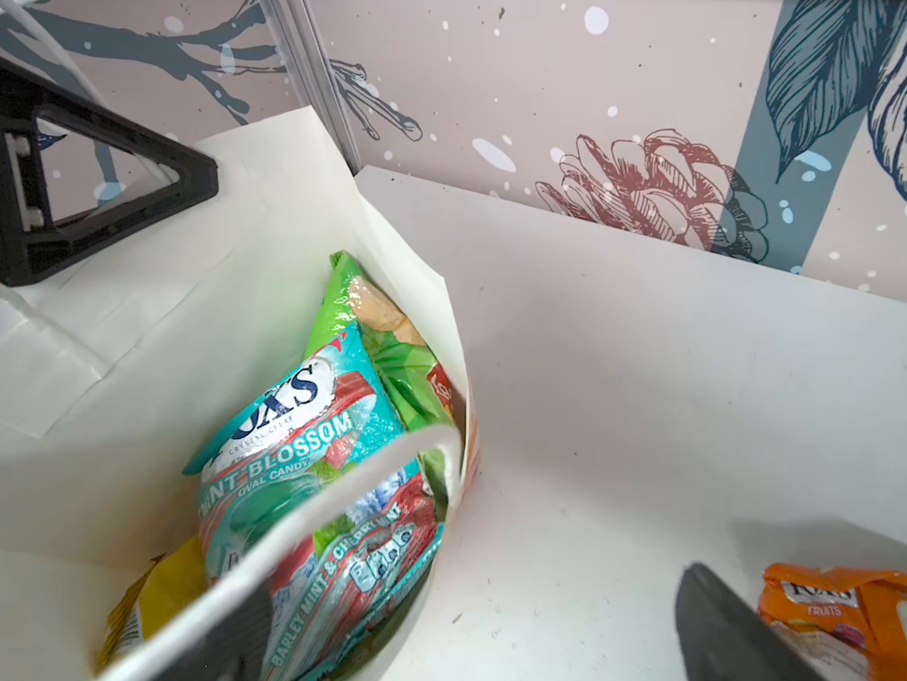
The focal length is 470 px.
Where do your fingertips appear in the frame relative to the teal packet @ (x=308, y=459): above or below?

Below

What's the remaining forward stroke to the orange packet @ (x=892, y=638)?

3.7 inches

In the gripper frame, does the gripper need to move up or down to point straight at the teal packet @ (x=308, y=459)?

Down

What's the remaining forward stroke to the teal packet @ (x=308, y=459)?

5.0 inches

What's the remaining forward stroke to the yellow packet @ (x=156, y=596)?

3.4 inches

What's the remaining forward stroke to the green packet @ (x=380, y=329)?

7.4 inches

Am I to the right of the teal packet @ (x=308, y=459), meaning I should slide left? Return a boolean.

True

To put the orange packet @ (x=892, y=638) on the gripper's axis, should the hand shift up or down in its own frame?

Down

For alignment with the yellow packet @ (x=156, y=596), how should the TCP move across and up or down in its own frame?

Left by 6.0 inches; down by 5.0 inches

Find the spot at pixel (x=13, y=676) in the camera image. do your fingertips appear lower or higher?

Higher

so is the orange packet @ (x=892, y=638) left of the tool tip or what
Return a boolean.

False

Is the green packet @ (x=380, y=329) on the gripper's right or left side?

Left

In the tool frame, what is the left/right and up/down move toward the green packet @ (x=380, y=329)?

Left by 2.1 inches; down by 1.7 inches

